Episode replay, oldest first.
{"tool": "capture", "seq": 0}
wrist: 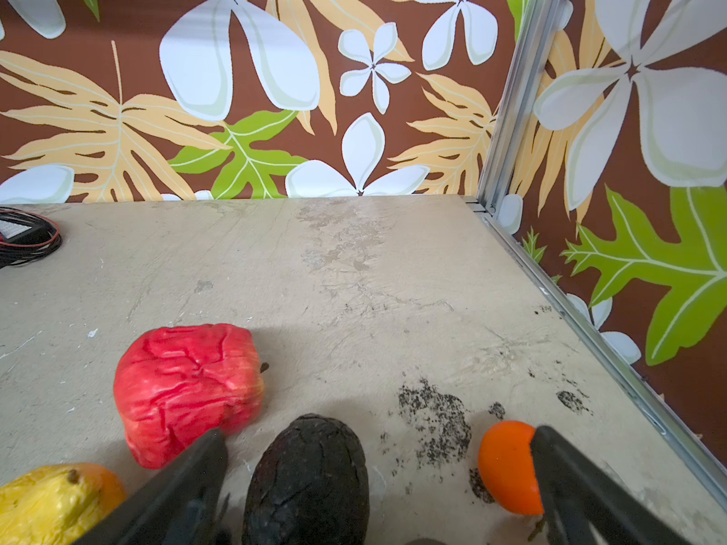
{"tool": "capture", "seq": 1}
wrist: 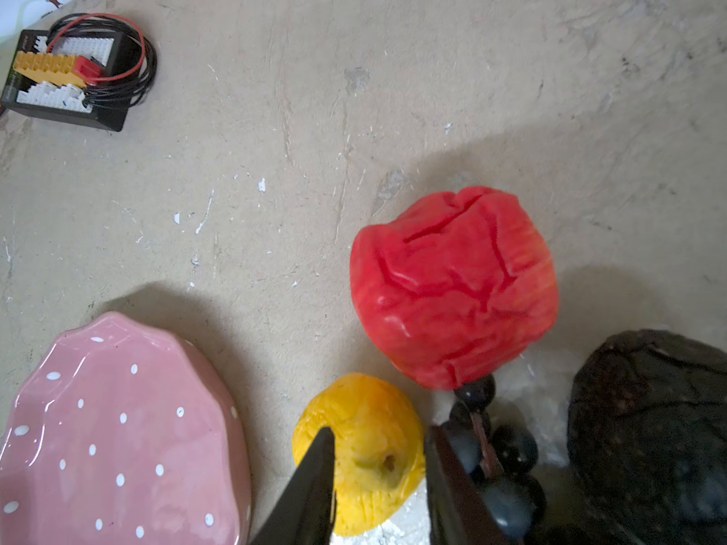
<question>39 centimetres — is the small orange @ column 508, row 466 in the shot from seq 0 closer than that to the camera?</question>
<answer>Yes.</answer>
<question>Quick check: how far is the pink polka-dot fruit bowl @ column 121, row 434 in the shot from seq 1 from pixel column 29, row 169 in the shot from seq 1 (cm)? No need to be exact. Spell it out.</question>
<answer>Twenty-five centimetres.</answer>
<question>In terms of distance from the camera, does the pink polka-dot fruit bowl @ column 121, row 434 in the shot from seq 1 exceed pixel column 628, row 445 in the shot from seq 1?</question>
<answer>Yes.</answer>
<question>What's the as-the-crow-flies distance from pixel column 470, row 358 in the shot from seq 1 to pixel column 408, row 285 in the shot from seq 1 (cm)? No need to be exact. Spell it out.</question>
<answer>Three centimetres.</answer>
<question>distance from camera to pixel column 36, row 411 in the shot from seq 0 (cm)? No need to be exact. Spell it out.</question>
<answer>Twenty-one centimetres.</answer>
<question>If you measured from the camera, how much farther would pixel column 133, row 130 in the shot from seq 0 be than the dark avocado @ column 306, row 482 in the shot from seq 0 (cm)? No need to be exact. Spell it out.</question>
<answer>Twenty-eight centimetres.</answer>
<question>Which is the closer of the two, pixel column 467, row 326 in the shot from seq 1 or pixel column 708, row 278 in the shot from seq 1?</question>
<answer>Pixel column 467, row 326 in the shot from seq 1.</answer>
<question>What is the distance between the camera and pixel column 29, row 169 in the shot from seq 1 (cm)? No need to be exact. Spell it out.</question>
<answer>Twenty-nine centimetres.</answer>
